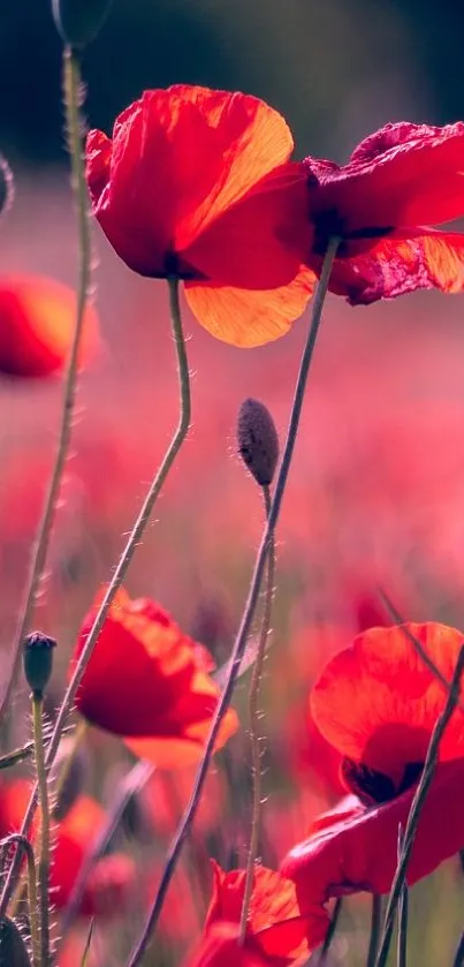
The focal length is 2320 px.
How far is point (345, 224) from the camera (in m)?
0.53
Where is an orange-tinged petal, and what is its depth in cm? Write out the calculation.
Pixel: (250, 310)
Opposite edges: (194, 315), (306, 303)
Apparent span = √((306 − 194)² + (315 − 303)²) = 113 px
True span ≈ 2.8 cm
Distance = focal length × true span / apparent span = 2320 × 2.8 / 113 = 57.5 cm
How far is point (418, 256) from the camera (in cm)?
57.5
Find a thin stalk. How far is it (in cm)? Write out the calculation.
Pixel: (256, 720)
Opposite edges: (242, 942), (266, 485)
Apparent span = √((266 − 242)² + (942 − 485)²) = 458 px
True span ≈ 9.9 cm
Distance = focal length × true span / apparent span = 2320 × 9.9 / 458 = 50.1 cm
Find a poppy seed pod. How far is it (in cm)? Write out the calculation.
Pixel: (258, 440)
Opposite edges: (250, 399), (265, 485)
Apparent span = √((265 − 250)² + (485 − 399)²) = 87 px
True span ≈ 2.0 cm
Distance = focal length × true span / apparent span = 2320 × 2.0 / 87 = 53.3 cm
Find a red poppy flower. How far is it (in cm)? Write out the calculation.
Pixel: (206, 206)
Opposite edges: (139, 100), (287, 329)
Apparent span = √((287 − 139)² + (329 − 100)²) = 273 px
True span ≈ 6.3 cm
Distance = focal length × true span / apparent span = 2320 × 6.3 / 273 = 53.5 cm
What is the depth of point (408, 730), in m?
0.54
